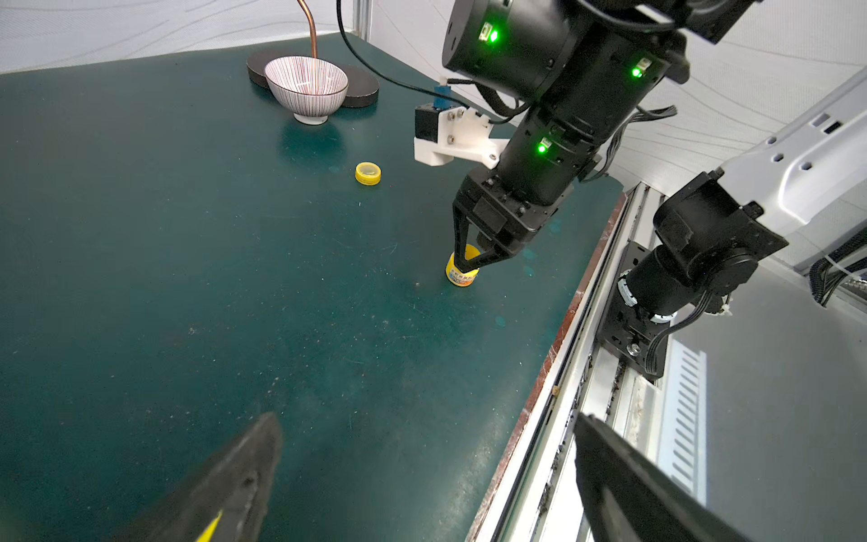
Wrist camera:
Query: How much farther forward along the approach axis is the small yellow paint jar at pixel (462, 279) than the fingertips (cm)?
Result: About 21.8 centimetres.
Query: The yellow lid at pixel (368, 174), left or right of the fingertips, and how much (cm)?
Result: 8.0 centimetres left, more or less.
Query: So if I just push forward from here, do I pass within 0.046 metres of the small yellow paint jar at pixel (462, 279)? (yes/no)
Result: No
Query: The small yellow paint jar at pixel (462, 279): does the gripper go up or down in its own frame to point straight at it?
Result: Shift down.
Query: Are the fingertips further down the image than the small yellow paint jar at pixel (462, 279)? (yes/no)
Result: Yes.
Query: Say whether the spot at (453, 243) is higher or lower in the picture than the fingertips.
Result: In the picture, the spot at (453, 243) appears higher than the fingertips.
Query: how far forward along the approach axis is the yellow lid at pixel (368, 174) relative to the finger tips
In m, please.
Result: Approximately 0.344 metres.
